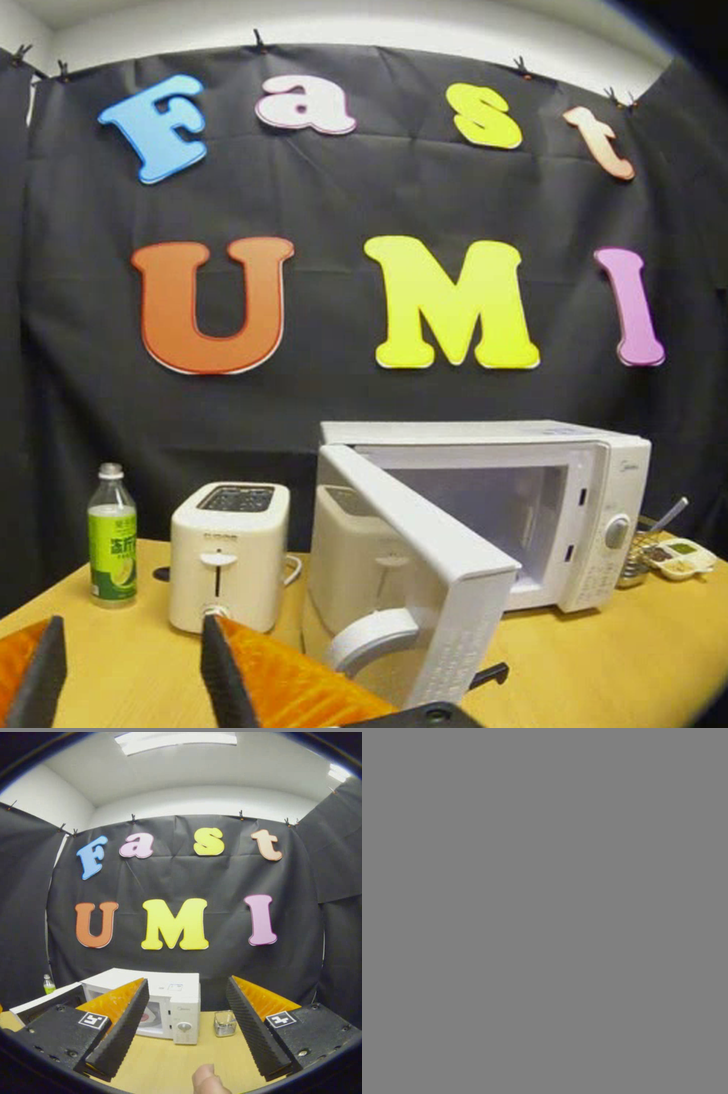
State how much farther from the camera the green-labelled bottle at <109, 536> is than the spot at <365, 475>. [cm]
Answer:
10.1
Distance of the white toaster at <226, 555> from the lens (cm)?
Answer:
42.2
Compute the depth of the spot at <58, 172> in camera coordinates. [cm]
Answer:
82.7
I'm checking: the spot at <75, 221> further than 40 centimeters from the camera?
Answer:
yep
Depth reading at the spot at <291, 291> (cm)?
Answer:
90.8
What depth would a depth sensor at the camera report for the spot at <57, 123> (cm)?
Answer:
84.7
